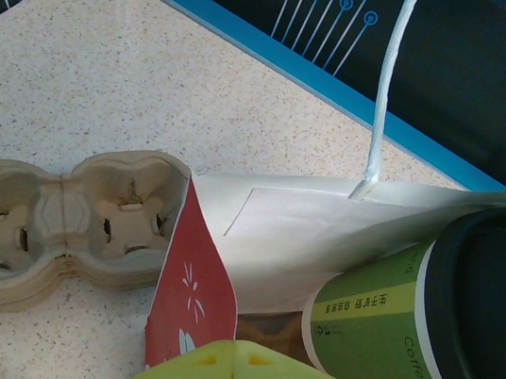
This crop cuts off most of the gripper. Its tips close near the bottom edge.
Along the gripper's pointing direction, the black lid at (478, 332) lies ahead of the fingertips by 2 centimeters.
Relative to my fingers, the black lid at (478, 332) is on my right.
